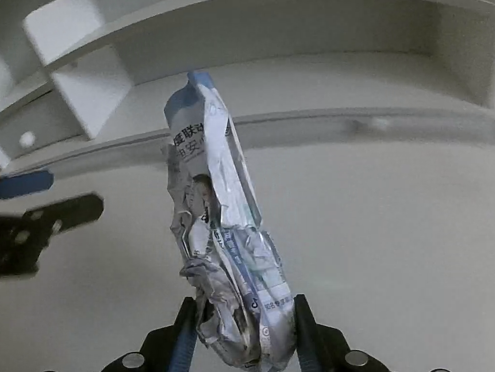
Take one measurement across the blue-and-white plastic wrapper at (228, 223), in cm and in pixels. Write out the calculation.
Physical size: about 3.3 cm
Opposite edges: (176, 238), (260, 215)
Size in the image = sqrt((260 - 176)^2 + (238 - 215)^2) = 87 px
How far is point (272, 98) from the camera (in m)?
0.28
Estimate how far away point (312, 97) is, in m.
0.27
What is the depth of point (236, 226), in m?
0.11
